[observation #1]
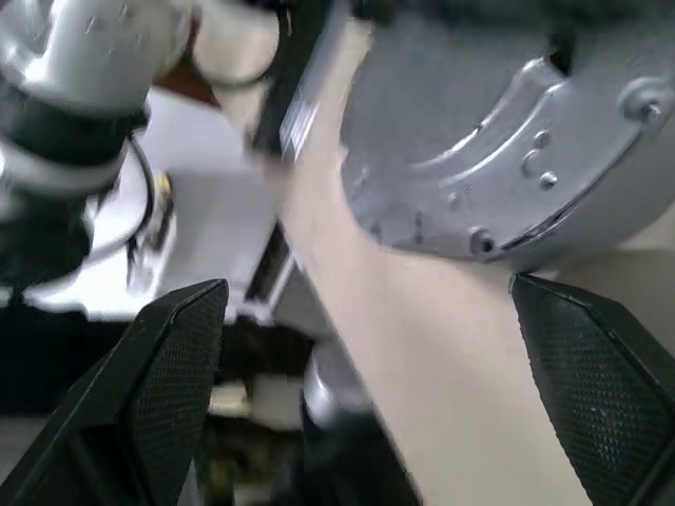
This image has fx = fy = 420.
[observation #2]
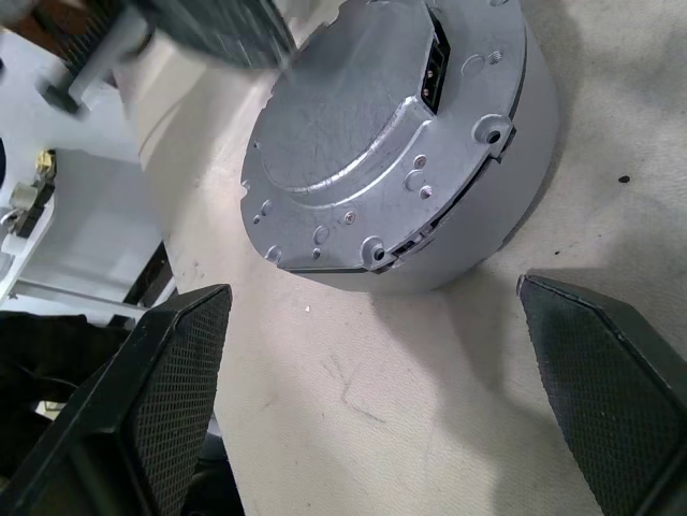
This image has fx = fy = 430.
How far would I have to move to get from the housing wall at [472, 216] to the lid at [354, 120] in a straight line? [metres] Measured point to point, the housing wall at [472, 216] and the lid at [354, 120] are 0.037 metres apart.
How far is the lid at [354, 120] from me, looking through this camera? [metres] The lid at [354, 120] appears at a camera distance of 0.103 metres.
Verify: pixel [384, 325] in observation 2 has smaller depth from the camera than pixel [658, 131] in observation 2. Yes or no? no
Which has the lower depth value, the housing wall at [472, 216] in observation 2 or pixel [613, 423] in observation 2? Comparing the housing wall at [472, 216] in observation 2 and pixel [613, 423] in observation 2, the smaller distance from the camera belongs to pixel [613, 423] in observation 2.
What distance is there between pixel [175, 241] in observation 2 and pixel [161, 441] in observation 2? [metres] The estimated distance from pixel [161, 441] in observation 2 to pixel [175, 241] in observation 2 is 0.190 metres.
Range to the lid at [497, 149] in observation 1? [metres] The camera depth at the lid at [497, 149] in observation 1 is 0.084 metres.
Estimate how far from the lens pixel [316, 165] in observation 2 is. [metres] The picture puts pixel [316, 165] in observation 2 at a depth of 0.108 metres.
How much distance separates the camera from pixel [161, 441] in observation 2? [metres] From the lens, pixel [161, 441] in observation 2 is about 0.063 metres away.
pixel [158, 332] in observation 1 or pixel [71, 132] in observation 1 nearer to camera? Out of pixel [158, 332] in observation 1 and pixel [71, 132] in observation 1, closest to the camera is pixel [158, 332] in observation 1.
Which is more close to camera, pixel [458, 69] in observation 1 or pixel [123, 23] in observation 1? From the camera's viewpoint, the closer of pixel [458, 69] in observation 1 and pixel [123, 23] in observation 1 is pixel [458, 69] in observation 1.
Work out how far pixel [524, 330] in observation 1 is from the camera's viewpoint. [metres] Seen from the camera, pixel [524, 330] in observation 1 lies at a depth of 0.086 metres.
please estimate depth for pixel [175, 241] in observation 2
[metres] The distance from the camera to pixel [175, 241] in observation 2 is 0.238 metres.
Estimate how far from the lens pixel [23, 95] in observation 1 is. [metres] The estimated depth of pixel [23, 95] in observation 1 from the camera is 0.165 metres.
